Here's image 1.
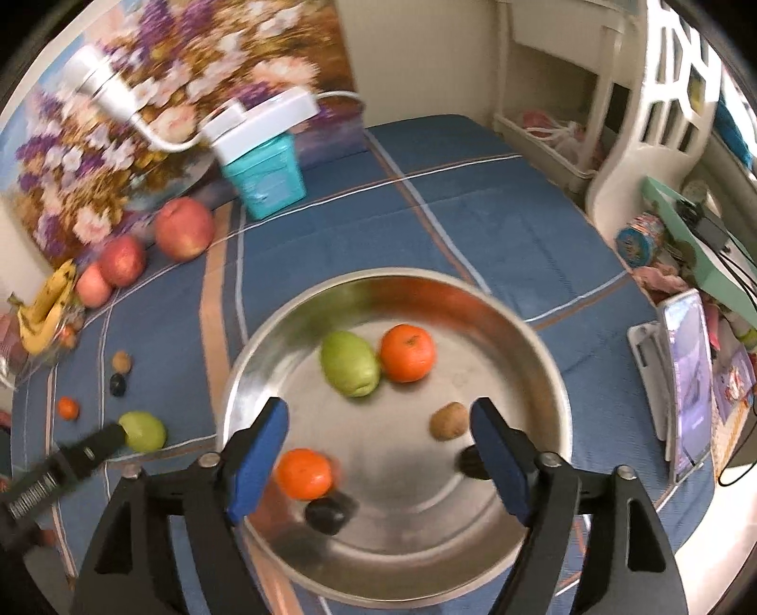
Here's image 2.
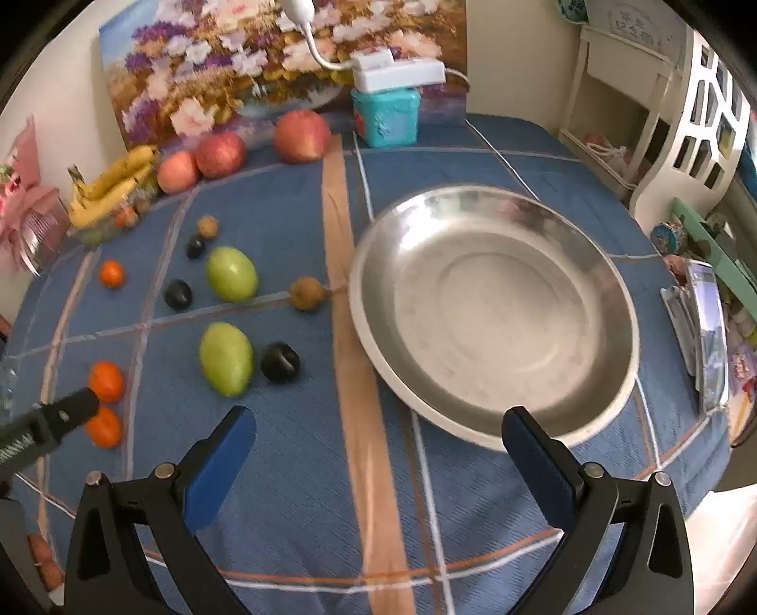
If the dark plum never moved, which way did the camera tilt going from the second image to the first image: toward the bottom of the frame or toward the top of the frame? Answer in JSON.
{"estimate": "toward the top of the frame"}
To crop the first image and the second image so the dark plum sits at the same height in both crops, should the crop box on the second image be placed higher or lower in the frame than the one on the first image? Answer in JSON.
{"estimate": "higher"}
